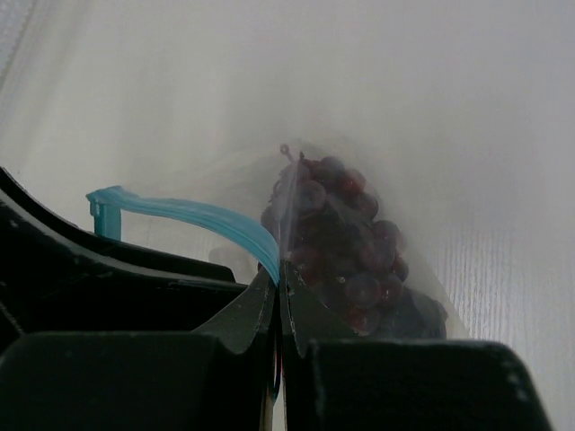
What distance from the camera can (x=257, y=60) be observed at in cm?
31.4

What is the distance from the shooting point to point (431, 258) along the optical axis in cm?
25.9

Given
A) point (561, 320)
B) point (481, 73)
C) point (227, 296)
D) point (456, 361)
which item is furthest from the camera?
point (481, 73)

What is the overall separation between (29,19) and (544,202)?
0.540m

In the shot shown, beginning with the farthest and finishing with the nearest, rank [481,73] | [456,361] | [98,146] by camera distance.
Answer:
1. [98,146]
2. [481,73]
3. [456,361]

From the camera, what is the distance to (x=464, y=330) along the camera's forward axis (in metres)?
0.248

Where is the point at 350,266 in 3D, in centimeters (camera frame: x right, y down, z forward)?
(4.3, 3.2, 23.8)

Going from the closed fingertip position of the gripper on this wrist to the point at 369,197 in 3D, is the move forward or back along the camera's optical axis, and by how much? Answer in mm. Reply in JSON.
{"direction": "forward", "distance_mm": 122}

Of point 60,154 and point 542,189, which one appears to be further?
point 60,154

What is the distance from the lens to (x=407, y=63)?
0.279 metres

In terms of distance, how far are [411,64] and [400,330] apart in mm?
204

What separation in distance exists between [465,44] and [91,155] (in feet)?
1.160

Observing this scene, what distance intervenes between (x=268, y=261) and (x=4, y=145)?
40.9cm

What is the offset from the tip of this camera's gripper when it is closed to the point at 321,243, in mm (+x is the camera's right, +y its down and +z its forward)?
(27, -3, 93)

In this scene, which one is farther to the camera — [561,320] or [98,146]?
[98,146]

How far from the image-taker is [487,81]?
0.859ft

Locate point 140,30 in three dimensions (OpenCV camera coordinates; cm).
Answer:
(-14.9, -19.1, 35.3)

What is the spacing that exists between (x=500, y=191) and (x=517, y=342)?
0.105 m

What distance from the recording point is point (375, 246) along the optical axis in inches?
9.69

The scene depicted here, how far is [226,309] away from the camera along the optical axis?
0.093m

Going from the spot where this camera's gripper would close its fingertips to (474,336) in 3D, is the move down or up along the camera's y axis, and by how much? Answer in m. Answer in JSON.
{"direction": "down", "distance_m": 0.063}

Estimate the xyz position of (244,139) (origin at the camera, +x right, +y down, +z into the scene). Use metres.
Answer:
(-0.037, -0.069, 0.309)

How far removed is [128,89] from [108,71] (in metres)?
0.036

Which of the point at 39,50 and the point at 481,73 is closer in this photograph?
the point at 481,73

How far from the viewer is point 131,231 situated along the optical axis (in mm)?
329

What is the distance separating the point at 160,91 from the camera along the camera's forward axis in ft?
1.111

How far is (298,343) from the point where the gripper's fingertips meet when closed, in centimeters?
8.1
